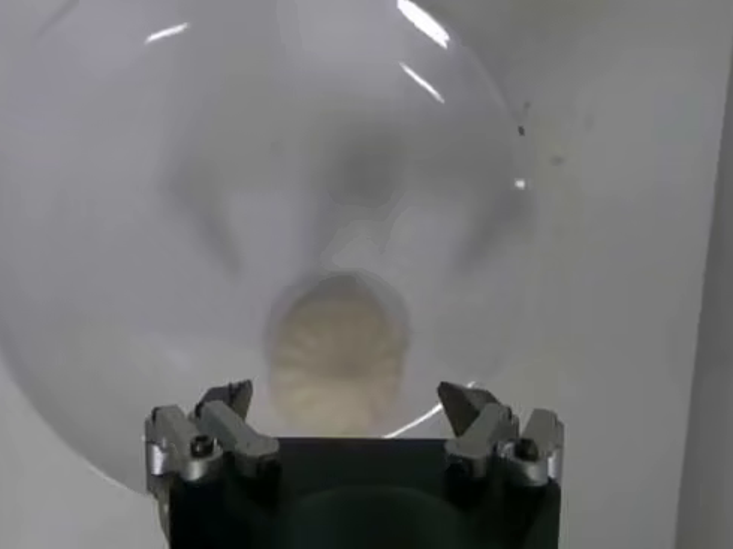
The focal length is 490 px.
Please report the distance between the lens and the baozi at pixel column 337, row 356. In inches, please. 11.9 inches
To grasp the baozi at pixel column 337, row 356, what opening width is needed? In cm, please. 8.9 centimetres
